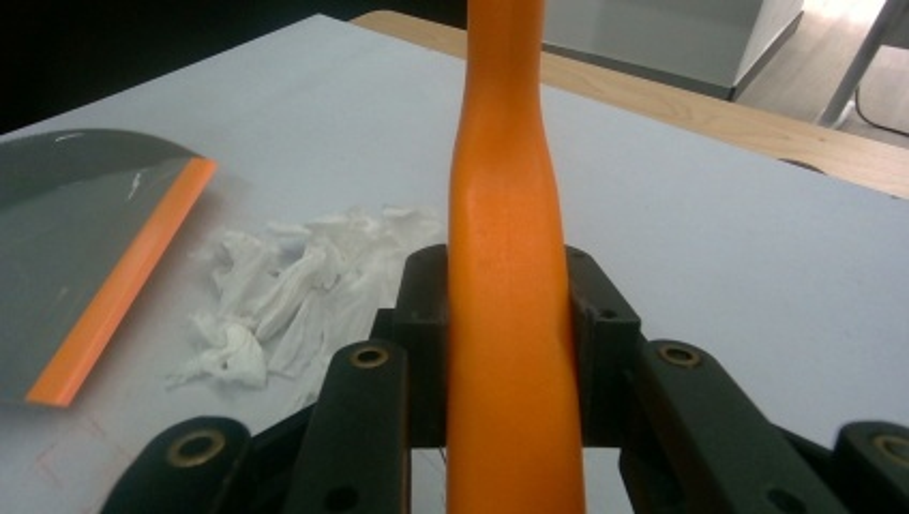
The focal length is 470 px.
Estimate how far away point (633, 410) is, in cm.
7.4
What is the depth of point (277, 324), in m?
0.235
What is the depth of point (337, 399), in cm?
6.2
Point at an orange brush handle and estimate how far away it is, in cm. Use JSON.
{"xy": [515, 474], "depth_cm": 7.0}
